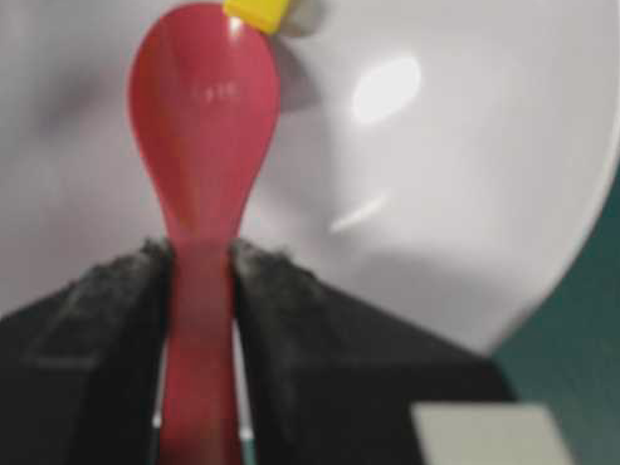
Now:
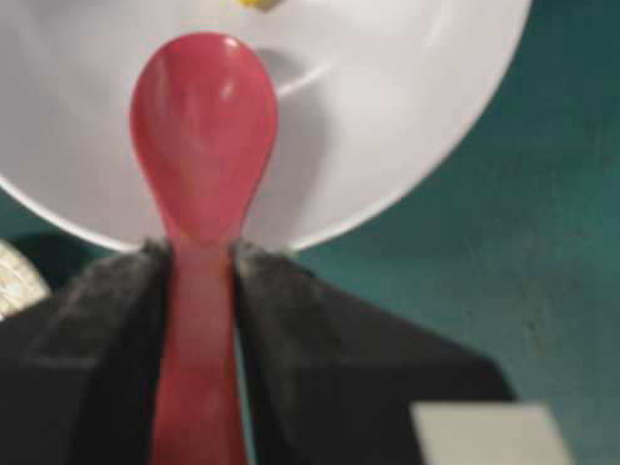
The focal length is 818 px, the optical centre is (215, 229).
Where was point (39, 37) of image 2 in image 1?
[66, 176]
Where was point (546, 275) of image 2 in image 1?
out of view
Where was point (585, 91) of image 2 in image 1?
out of view
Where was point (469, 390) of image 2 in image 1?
on the gripper
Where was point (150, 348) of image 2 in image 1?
on the gripper
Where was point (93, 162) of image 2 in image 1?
hidden
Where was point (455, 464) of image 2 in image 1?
on the gripper
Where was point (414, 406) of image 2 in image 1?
on the gripper
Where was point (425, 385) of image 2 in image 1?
on the gripper
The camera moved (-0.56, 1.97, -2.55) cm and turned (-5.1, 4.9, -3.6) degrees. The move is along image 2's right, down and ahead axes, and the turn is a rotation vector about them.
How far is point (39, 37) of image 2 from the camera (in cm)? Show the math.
Same point in image 1: (66, 176)
Lens distortion: small
With the camera's turn undone = (66, 176) rotated by (5.1, -4.9, 3.6) degrees = (-3, 89)
Shift in y = 89 - 37 = 52 px
Pixels from centre = 89 - 229 = -140 px
Depth = (focal length * move down - pixels from centre * move ahead) / shift = (818 * 1.97 - (-140) * (-2.55)) / 52 = (1611.46 - 357) / 52 = 1254.46 / 52 = 24.1 cm
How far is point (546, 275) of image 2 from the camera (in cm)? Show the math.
Same point in image 1: out of view, so can't triangulate
Depth by eye ≈ 25.9 cm
